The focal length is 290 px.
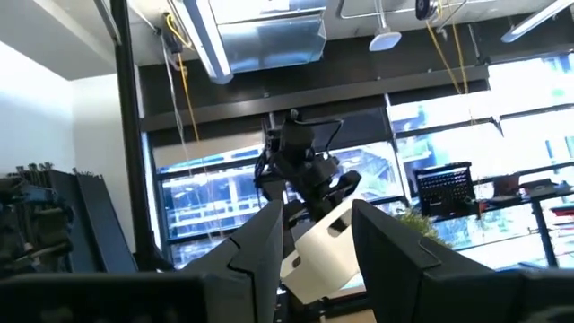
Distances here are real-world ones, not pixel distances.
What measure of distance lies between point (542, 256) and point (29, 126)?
5538 millimetres

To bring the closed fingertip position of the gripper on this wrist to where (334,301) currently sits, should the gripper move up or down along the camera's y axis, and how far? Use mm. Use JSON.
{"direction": "down", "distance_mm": 366}

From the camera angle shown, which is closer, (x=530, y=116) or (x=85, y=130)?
(x=85, y=130)

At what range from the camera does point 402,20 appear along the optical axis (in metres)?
3.391

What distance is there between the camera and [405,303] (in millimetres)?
66

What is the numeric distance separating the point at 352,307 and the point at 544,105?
442.9 cm

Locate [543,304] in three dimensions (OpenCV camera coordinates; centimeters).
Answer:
(3.1, 1.8, 3.6)

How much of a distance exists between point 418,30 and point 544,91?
6.009 feet

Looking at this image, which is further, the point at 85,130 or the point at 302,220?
the point at 85,130

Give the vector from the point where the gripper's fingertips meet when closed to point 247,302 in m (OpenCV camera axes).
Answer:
(-0.019, 0.007, -0.056)

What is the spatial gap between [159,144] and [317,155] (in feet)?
11.434

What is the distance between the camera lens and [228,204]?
359.0cm

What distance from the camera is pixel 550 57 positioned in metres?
3.732

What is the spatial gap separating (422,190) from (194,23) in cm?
235.0

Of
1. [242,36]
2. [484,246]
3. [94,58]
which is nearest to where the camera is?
[242,36]

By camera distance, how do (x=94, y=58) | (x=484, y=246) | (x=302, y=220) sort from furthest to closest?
(x=484, y=246) > (x=94, y=58) > (x=302, y=220)

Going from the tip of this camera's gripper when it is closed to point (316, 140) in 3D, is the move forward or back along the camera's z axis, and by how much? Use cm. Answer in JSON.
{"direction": "forward", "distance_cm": 44.2}

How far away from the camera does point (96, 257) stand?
8.800 ft

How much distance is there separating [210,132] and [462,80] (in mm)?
3227

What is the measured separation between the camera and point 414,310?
0.206ft

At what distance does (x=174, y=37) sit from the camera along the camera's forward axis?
3.144 metres

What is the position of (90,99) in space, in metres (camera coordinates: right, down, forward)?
(-2.235, -0.705, 3.195)

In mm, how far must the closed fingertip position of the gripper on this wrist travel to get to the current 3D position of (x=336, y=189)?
467

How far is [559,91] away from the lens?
12.242 ft

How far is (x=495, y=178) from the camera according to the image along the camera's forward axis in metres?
3.260

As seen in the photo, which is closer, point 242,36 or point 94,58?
point 242,36

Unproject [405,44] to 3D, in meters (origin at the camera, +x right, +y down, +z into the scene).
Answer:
(1.439, -1.490, 3.645)
